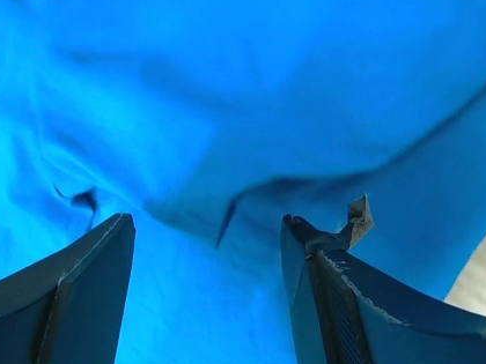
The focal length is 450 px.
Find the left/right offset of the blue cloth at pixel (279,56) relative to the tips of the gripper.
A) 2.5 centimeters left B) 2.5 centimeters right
B
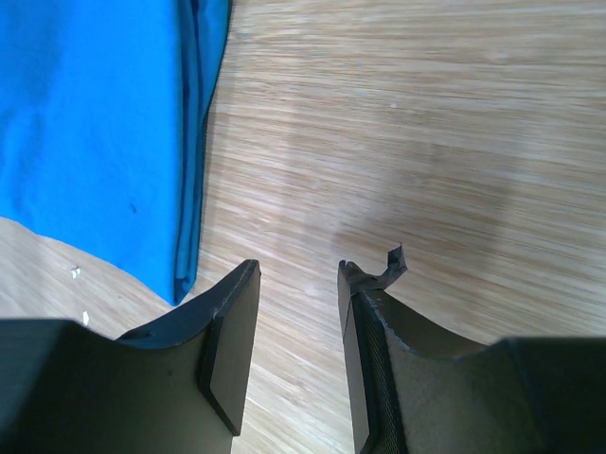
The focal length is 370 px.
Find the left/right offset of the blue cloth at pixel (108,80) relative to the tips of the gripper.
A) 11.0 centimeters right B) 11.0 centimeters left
B
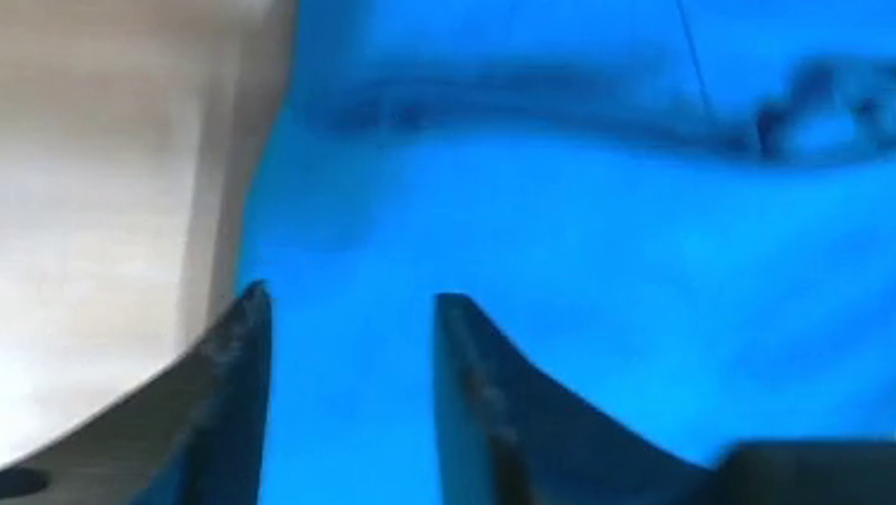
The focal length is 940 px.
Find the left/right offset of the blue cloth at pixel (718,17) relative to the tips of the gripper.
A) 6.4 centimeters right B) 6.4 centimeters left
A
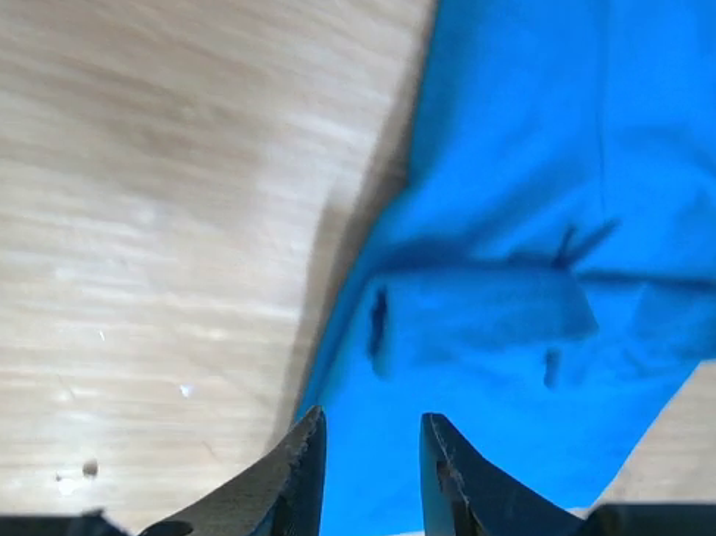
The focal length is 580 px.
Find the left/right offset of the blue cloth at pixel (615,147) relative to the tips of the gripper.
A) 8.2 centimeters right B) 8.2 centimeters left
A
